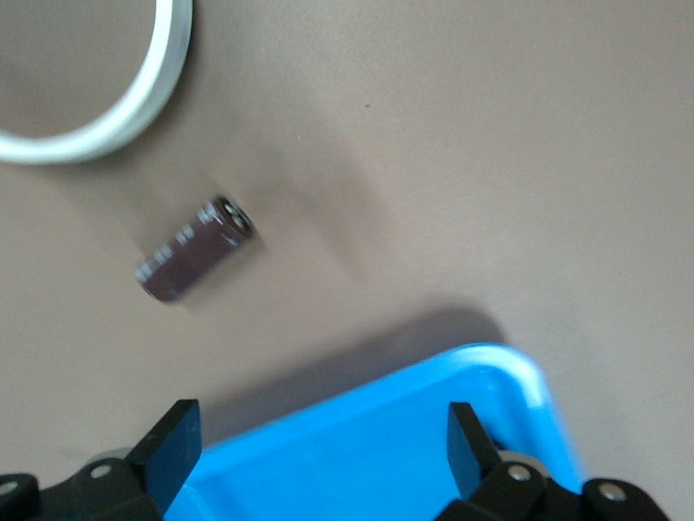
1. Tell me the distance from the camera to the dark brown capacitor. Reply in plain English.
From the lens, the dark brown capacitor is about 0.21 m away.
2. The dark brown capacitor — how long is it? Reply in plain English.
The overall length of the dark brown capacitor works out to 0.07 m.
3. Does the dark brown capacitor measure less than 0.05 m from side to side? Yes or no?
Yes.
